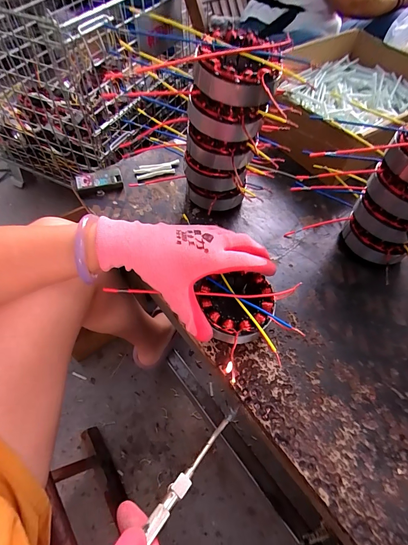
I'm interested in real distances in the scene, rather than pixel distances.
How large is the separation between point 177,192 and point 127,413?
633 millimetres

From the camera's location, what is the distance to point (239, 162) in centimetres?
35.6

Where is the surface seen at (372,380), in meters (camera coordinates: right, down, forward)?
(0.182, 0.116, 0.320)

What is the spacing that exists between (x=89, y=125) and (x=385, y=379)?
1.098 meters

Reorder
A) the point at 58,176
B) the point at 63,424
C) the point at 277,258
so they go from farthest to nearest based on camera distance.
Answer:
the point at 58,176
the point at 63,424
the point at 277,258

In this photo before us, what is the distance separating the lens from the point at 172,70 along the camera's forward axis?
102.1 centimetres

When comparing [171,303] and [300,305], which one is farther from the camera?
[300,305]

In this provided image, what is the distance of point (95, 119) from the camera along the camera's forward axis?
1.012m

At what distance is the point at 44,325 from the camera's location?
0.335 m

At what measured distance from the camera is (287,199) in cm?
46.4

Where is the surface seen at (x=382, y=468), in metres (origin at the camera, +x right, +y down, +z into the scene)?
(0.166, 0.183, 0.274)

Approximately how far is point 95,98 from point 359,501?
54.71 inches

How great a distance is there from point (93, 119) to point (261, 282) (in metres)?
0.966

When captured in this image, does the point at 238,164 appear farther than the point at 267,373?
Yes

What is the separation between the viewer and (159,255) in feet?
0.927

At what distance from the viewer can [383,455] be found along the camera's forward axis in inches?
11.06

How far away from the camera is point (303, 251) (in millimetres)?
411

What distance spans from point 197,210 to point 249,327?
0.207 m

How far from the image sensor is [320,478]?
10.50 inches

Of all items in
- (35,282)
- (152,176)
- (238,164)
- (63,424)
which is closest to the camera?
(35,282)

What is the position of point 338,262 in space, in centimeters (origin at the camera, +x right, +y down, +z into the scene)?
(18.2, -1.4, 40.3)

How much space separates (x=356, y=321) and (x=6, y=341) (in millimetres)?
398

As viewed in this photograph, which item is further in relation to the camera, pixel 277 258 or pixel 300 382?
pixel 277 258
